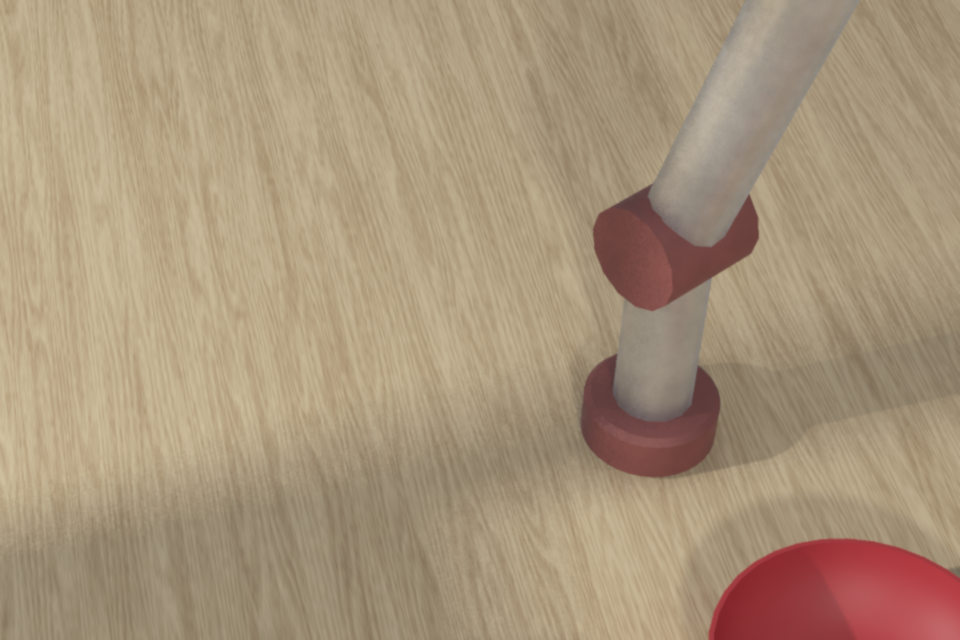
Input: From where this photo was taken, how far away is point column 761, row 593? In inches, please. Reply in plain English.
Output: Roughly 45.6 inches.
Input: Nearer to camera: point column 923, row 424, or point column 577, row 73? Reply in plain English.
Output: Point column 923, row 424, it seems.
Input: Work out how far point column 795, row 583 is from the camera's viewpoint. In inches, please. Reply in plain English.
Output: It's about 46.0 inches away.
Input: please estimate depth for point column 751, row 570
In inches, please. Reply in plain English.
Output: The depth is 45.1 inches.
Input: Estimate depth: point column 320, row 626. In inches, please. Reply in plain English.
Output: Close to 45.9 inches.
